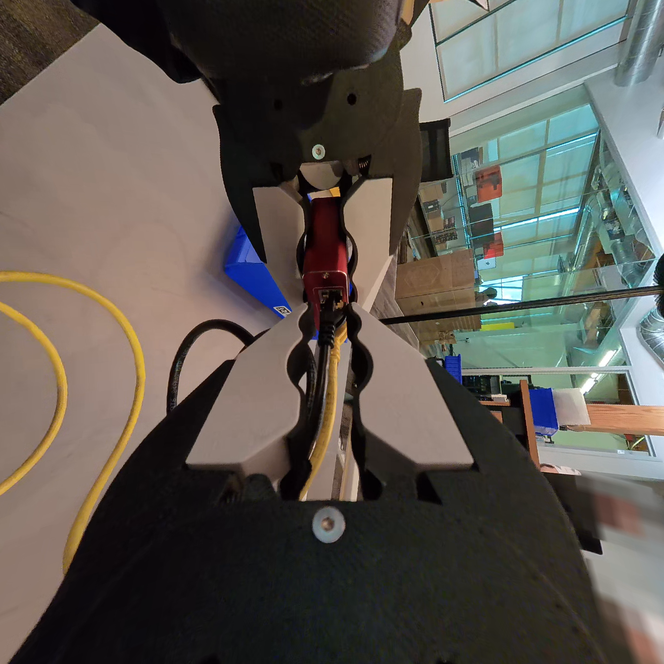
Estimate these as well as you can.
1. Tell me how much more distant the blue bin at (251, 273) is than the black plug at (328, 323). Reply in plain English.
From the viewpoint, the blue bin at (251, 273) is farther than the black plug at (328, 323) by approximately 0.30 m.
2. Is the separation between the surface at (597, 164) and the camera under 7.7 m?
Yes
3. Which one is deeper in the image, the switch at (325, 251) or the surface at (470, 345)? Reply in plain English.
Of the surface at (470, 345) and the switch at (325, 251), the more distant from the viewpoint is the surface at (470, 345).
